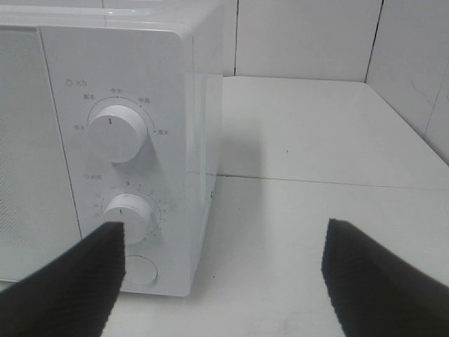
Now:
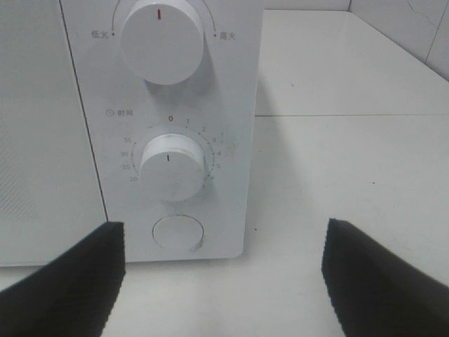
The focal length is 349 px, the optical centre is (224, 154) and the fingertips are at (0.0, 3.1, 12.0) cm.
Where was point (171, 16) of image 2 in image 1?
[117, 122]
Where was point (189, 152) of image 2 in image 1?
[136, 208]
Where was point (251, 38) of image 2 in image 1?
[179, 134]
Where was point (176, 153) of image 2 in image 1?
[126, 208]
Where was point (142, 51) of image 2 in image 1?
[100, 141]
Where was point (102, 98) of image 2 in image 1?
[80, 166]
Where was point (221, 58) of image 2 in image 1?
[160, 146]
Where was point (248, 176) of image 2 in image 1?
[187, 229]
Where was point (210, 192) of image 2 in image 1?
[159, 240]
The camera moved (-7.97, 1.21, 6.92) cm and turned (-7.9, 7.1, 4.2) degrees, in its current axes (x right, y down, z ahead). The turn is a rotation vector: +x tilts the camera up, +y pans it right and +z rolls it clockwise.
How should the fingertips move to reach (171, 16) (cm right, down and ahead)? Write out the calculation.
Same point in image 1: (117, 122)
Lens distortion: small
With the camera's turn undone = (117, 122) rotated by (7.9, -7.1, -4.2) degrees = (60, 80)
Disparity in x = 60 - 171 = -111 px
Pixels from centre = 60 - 224 = -164 px
Depth = (focal length * move right - pixels from centre * move ahead) / disparity = (349 * (-7.97) - (-164) * 6.92) / (-111) = (-2781.53 - (-1134.88)) / (-111) = -1646.65 / (-111) = 14.8 cm
Right of the camera = (x - centre x) * depth / focal length = (171 - 224) * 14.8 / 349 = -2.2 cm
Down from the camera = (y - centre y) * depth / focal length = (16 - 154) * 14.8 / 349 = -5.9 cm
Offset = (right, down, depth) - fingertips = (-2.2, -5.9, 14.8) - (0.0, 3.1, 12.0) = (-2.2, -9.0, 2.8) cm
If I closed now, would that point be between the fingertips? no
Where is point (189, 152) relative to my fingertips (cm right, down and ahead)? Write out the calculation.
Same point in image 1: (136, 208)
Lens distortion: small
With the camera's turn undone = (136, 208) rotated by (7.9, -7.1, -4.2) degrees = (92, 169)
Disparity in x = 92 - 189 = -97 px
Pixels from centre = 92 - 224 = -132 px
Depth = (focal length * move right - pixels from centre * move ahead) / disparity = (349 * (-7.97) - (-132) * 6.92) / (-97) = (-2781.53 - (-913.44)) / (-97) = -1868.09 / (-97) = 19.3 cm
Right of the camera = (x - centre x) * depth / focal length = (189 - 224) * 19.3 / 349 = -1.9 cm
Down from the camera = (y - centre y) * depth / focal length = (152 - 154) * 19.3 / 349 = -0.1 cm
Offset = (right, down, depth) - fingertips = (-1.9, -0.1, 19.3) - (0.0, 3.1, 12.0) = (-1.9, -3.2, 7.3) cm
If I closed now, would that point be between the fingertips? no
